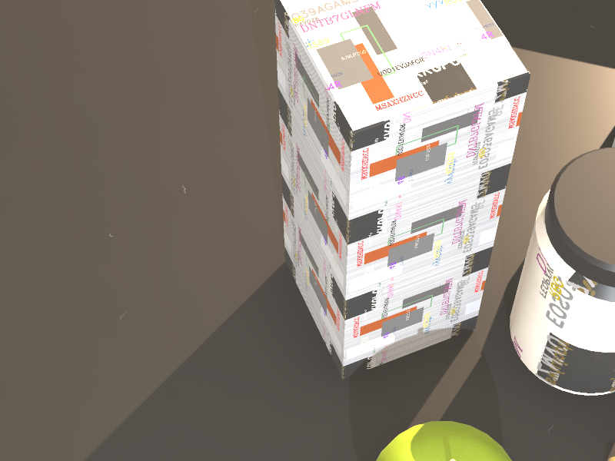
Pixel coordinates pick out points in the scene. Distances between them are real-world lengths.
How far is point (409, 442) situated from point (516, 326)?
0.324 ft

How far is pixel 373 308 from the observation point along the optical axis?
551 millimetres

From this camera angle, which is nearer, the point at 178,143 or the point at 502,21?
the point at 178,143

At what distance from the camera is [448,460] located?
509 mm

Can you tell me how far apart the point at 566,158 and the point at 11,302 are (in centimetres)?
30.3

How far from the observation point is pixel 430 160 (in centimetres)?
47.2

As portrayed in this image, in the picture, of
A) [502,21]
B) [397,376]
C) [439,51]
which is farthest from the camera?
[502,21]

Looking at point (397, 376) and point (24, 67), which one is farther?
point (24, 67)

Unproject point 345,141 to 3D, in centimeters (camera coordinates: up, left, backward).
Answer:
(3.2, -1.4, -44.9)

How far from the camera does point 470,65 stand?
45.4 cm

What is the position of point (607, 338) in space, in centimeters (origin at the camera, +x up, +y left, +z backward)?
(-4.7, -13.1, -54.0)

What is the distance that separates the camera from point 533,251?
1.773 feet

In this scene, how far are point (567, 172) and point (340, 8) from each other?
0.13 m

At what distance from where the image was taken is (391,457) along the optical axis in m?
0.52

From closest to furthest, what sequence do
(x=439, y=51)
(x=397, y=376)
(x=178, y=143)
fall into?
(x=439, y=51) < (x=397, y=376) < (x=178, y=143)

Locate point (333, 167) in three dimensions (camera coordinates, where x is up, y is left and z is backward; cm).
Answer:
(2.4, -1.0, -47.8)

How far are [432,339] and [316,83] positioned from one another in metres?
0.19

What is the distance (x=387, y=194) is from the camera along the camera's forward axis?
1.572 ft

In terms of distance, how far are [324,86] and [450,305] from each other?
168mm

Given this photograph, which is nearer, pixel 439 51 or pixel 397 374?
pixel 439 51

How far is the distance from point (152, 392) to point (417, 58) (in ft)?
0.75

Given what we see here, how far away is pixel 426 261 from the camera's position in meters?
0.54

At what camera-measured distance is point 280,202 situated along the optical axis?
0.66 metres
